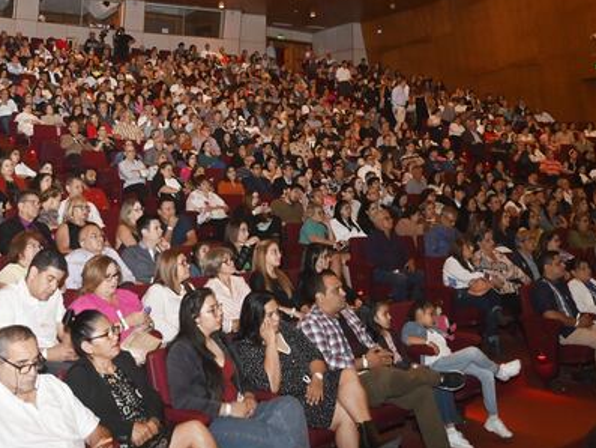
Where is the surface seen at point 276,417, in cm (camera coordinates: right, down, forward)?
(-8, 74, 291)

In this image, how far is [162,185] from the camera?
7232mm

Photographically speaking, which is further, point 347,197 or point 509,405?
point 347,197

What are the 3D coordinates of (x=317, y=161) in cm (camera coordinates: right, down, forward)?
(24, -79, 932)

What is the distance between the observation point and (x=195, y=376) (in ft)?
9.54

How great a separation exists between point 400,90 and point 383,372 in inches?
410

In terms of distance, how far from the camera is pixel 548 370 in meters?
4.90

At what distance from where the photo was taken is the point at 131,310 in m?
3.41

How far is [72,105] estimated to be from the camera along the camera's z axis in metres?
9.29

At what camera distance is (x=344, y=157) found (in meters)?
9.64

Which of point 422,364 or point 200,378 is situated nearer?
point 200,378

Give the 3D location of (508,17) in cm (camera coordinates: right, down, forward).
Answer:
(408, -402, 1441)

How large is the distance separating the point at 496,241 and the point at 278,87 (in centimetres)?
701

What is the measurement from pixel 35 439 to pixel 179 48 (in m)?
13.2

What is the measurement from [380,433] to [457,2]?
44.4 feet

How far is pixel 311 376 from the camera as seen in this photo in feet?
10.8

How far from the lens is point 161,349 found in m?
3.06

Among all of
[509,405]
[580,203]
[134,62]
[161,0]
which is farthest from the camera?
[161,0]

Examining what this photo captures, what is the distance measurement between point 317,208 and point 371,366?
300 centimetres

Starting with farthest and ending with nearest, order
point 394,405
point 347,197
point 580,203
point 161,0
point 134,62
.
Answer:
point 161,0, point 134,62, point 580,203, point 347,197, point 394,405

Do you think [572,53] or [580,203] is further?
[572,53]

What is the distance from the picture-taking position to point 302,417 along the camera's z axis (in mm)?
2950

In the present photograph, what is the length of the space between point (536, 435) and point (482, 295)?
1.52 m
